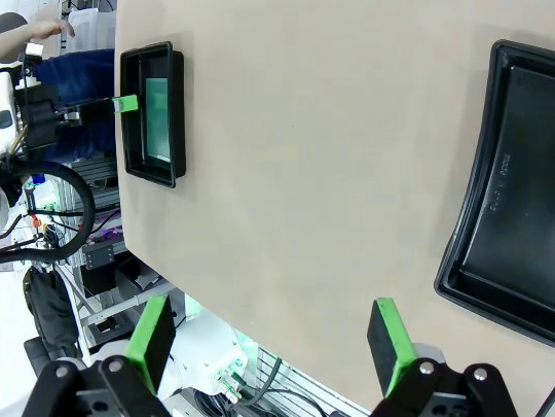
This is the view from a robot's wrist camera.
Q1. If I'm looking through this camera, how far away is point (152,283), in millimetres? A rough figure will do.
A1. 2423

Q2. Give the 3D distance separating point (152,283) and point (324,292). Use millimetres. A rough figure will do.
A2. 2280

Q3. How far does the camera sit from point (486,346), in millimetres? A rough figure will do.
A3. 270

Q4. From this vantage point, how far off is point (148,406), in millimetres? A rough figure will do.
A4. 75

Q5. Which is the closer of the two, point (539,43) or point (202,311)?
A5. point (539,43)

